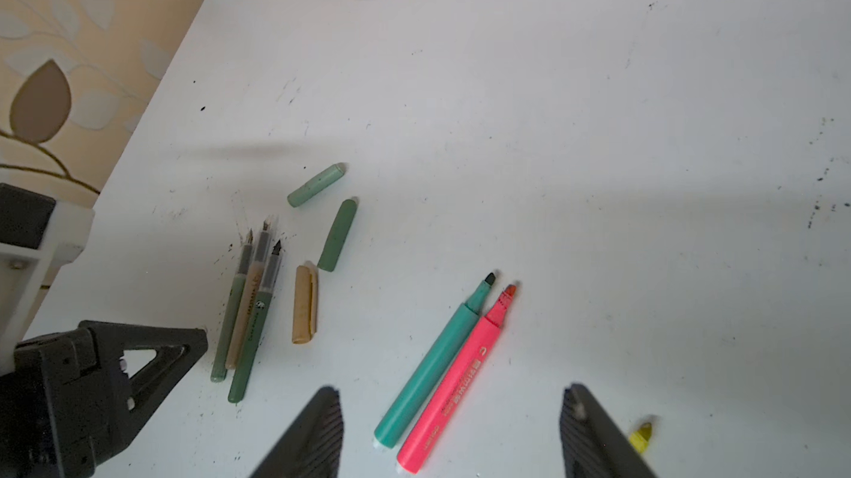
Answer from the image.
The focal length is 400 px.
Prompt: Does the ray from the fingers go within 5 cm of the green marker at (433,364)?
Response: No.

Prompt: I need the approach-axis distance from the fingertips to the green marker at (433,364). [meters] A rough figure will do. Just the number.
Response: 0.12

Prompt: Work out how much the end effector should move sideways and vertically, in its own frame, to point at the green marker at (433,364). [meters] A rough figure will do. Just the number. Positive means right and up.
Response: (-0.01, -0.13)

